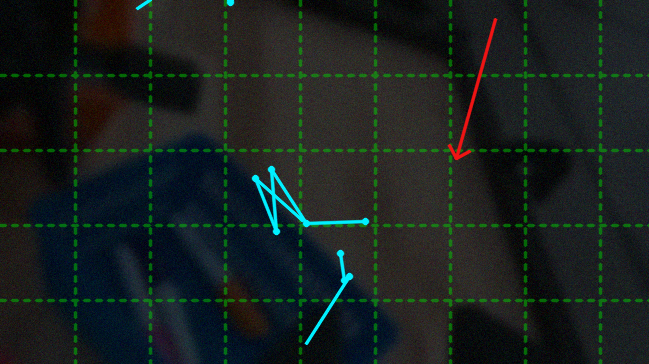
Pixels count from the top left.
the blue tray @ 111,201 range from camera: 0.353 m.
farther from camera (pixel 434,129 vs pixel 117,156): Pixel 434,129.
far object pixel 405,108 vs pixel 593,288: Pixel 593,288.
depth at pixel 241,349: 0.380 m.
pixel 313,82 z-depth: 0.577 m.
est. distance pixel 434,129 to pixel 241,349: 0.296 m.
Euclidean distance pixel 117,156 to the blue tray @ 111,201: 0.089 m.
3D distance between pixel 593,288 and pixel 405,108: 1.689 m.
